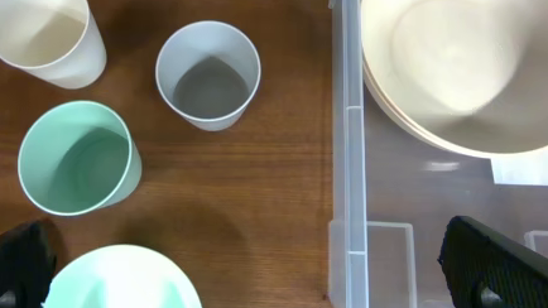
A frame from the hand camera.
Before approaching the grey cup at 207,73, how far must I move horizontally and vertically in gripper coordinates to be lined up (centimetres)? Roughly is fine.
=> Shift 4 cm left and 8 cm down.
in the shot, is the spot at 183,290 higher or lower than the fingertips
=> In the shot, the spot at 183,290 appears lower than the fingertips.
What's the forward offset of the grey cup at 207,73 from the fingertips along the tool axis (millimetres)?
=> Looks like 277 mm.
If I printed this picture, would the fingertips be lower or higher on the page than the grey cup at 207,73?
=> In the picture, the fingertips appear lower than the grey cup at 207,73.
